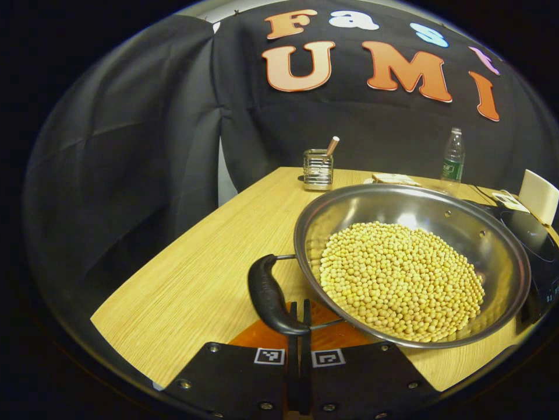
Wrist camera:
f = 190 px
i need the depth for the wide steel pot at 438,213
Reply in plain English. The depth is 225mm.
Estimate the camera's range to point 261,102. Reply in plain English. Roughly 708mm from the viewpoint.
Which is nearer to us in this shot, point 222,186 or the wooden table at 200,280? Reply in plain English. The wooden table at 200,280 is closer.
does the camera sit more than 300mm from point 278,267 no
I'm trying to figure out if point 151,195 or point 313,231 is closer to the camera. Which? Reply in plain English. Point 313,231 is closer.
What's the distance to point 273,220 from the camera position? Reply in plain English. The camera is 335mm from point 273,220.
Distance of point 207,321 from the lens? Reply in plain English. Roughly 145mm.
